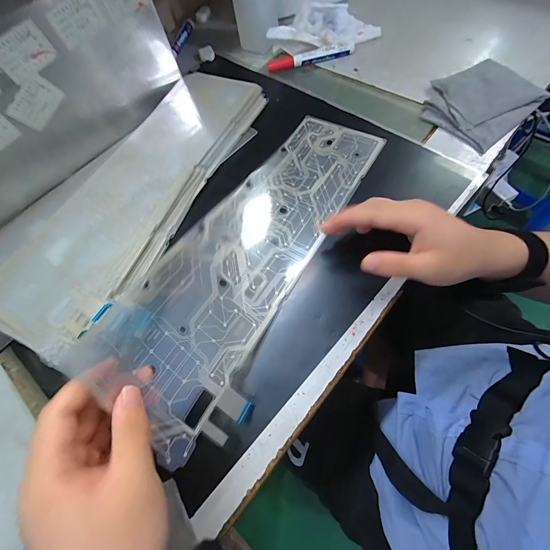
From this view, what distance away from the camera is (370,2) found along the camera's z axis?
2.055 ft

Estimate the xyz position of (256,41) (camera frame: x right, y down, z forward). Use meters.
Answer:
(-0.031, -0.396, 0.490)

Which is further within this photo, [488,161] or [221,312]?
[488,161]

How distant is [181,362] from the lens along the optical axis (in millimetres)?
240

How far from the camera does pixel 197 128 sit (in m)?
0.41

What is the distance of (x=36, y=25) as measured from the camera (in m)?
0.32

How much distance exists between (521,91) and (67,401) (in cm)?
59.9

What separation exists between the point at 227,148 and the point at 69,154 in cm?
24.5

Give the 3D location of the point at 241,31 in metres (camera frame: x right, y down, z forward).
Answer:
(-0.057, -0.413, 0.491)

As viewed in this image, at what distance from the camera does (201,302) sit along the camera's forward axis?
0.884ft

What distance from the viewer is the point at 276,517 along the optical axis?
94.4 cm

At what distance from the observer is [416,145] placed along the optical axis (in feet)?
1.25

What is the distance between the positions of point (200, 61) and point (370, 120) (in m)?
0.34

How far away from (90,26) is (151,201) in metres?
0.22

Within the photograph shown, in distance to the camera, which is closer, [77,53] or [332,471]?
[77,53]

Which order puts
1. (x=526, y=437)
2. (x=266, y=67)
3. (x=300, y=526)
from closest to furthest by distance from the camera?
(x=526, y=437) → (x=266, y=67) → (x=300, y=526)

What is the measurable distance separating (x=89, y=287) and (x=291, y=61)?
0.46 metres

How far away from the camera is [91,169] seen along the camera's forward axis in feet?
1.36

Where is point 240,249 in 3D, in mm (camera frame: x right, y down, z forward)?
(-38, -29, 319)

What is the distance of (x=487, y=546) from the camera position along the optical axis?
0.26m

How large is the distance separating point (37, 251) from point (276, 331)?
12.21 inches

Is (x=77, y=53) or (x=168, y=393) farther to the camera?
(x=77, y=53)

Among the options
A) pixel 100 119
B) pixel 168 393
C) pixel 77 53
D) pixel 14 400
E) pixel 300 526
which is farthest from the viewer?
pixel 300 526
